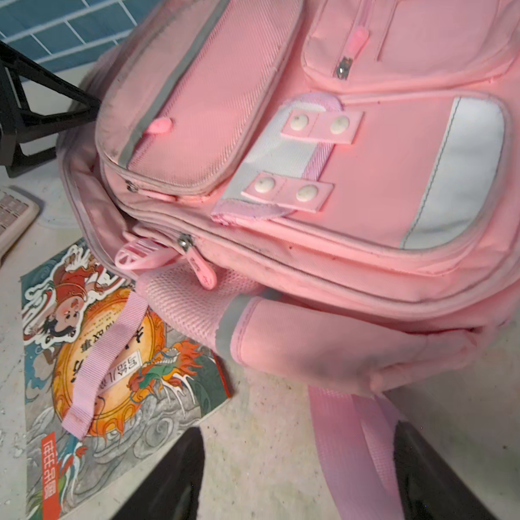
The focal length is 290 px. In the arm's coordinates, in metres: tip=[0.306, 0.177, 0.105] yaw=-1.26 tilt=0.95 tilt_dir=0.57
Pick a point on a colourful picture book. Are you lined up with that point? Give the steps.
Colourful picture book: pixel (170, 397)
Going straight down, the gripper lands at: (345, 430)
Gap right in the image ~ -0.128 m
Gap up in the image ~ 0.019 m
Image right, in the arm's axes = (cos(yaw), sin(yaw)) = (cos(-1.26), sin(-1.26)) = (0.306, -0.952)
Image up, in the arm's axes = (-sin(yaw), cos(yaw)) = (0.952, 0.306)
Move = gap right * image right + gap up * image up = -0.128 * (0.306, -0.952) + 0.019 * (0.952, 0.306) = (-0.021, 0.128) m
Goal = tip + move = (0.306, 0.177) + (-0.021, 0.128) = (0.285, 0.305) m
Length of the move = sqrt((-0.021)**2 + 0.128**2) = 0.130 m
Lined up (within 0.02 m)? 0.130 >= 0.02, so no
